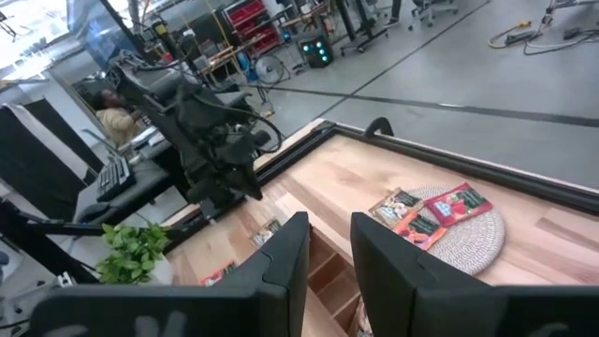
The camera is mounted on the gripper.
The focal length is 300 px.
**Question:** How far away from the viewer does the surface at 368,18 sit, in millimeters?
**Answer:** Approximately 4812 mm

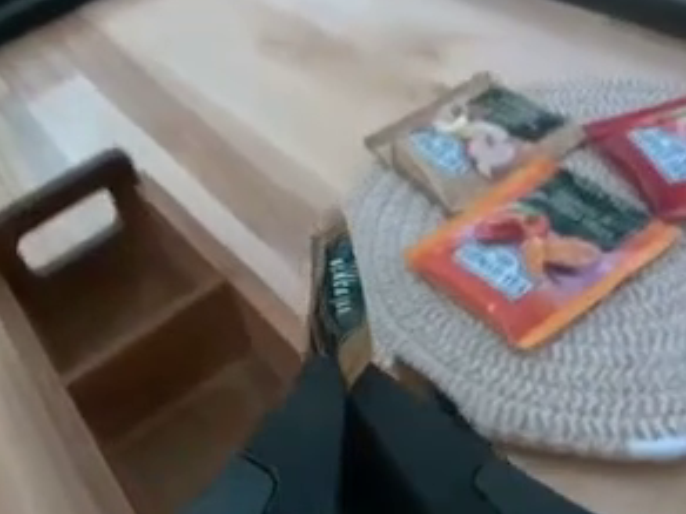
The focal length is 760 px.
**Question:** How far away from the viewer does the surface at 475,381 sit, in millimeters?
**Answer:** Approximately 256 mm

